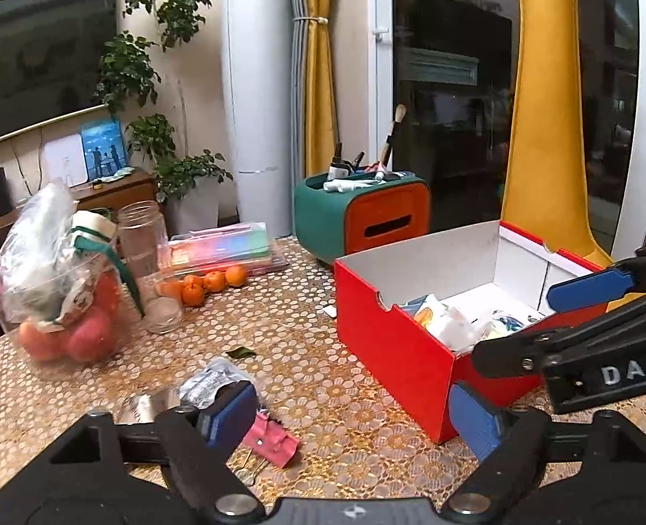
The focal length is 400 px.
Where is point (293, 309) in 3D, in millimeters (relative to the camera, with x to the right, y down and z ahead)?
(-43, 67, 567)

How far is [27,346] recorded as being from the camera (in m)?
0.432

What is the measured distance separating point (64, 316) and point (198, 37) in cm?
162.4

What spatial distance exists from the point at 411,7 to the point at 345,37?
40.7 cm

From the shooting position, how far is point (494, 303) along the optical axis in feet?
1.790

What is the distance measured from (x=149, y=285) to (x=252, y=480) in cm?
30.3

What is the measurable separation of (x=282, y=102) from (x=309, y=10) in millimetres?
430

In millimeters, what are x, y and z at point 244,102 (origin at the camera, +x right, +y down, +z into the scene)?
(-353, -706, 1633)

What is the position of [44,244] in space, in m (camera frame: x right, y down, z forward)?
(-0.360, -0.031, 0.422)

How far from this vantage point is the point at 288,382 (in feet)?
1.411

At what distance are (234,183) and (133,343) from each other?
1.436 meters

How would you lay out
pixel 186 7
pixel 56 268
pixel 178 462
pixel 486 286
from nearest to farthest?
pixel 178 462 → pixel 56 268 → pixel 486 286 → pixel 186 7

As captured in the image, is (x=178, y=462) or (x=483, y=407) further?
(x=483, y=407)

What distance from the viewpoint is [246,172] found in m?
1.767

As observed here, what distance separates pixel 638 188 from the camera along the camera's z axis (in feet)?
2.718

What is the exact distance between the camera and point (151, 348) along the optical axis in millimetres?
498

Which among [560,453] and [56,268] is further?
[56,268]

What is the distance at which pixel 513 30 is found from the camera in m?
1.961

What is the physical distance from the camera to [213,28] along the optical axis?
1567mm

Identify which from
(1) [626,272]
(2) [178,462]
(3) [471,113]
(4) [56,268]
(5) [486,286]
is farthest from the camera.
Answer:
(3) [471,113]

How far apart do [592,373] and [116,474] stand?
13.4 cm

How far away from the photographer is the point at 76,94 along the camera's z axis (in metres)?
1.432

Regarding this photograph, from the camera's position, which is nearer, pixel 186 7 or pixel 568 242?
pixel 568 242
